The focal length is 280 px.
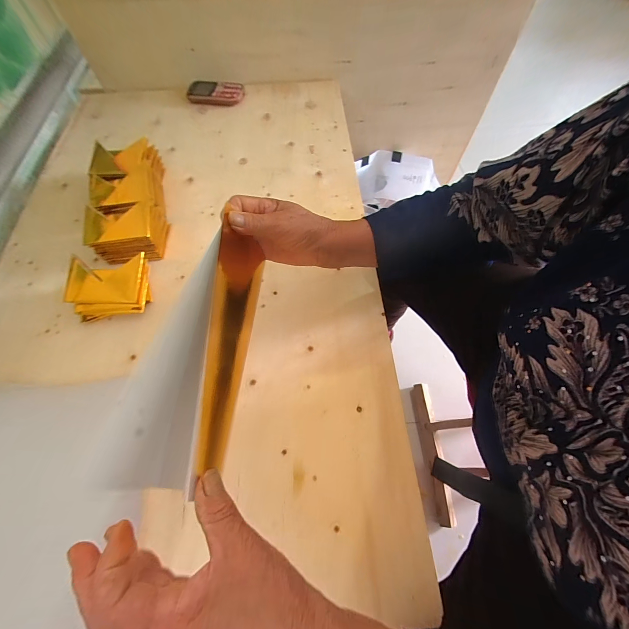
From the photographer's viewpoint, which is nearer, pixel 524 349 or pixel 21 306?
pixel 524 349

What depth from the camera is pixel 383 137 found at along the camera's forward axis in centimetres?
87.0

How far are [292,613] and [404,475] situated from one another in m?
0.203

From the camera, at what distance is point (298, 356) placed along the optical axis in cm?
39.7

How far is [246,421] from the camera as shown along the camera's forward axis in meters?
0.366

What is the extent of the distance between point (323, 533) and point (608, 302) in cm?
33.8

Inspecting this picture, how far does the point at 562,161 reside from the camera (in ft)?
0.767

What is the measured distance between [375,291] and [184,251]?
0.330 meters

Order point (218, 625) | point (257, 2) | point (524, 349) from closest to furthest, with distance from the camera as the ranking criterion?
point (218, 625)
point (524, 349)
point (257, 2)

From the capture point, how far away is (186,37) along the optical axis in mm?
643

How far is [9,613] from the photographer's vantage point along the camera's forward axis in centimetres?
27.8

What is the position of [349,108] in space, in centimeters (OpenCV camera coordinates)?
(9.6, -57.3, 78.0)

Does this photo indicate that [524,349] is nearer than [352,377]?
Yes

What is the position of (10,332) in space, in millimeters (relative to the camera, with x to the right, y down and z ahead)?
(-456, 27, 422)

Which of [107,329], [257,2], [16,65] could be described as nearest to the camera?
[107,329]

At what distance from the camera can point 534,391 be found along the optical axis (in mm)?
243

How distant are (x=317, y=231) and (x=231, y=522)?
263 mm

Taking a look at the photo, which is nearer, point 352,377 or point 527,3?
point 352,377

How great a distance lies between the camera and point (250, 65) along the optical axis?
2.293ft

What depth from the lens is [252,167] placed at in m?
0.573

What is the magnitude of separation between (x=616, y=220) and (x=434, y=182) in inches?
30.82

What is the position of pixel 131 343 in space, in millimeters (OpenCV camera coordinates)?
(-270, 43, 415)

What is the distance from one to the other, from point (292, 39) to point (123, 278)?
0.685m
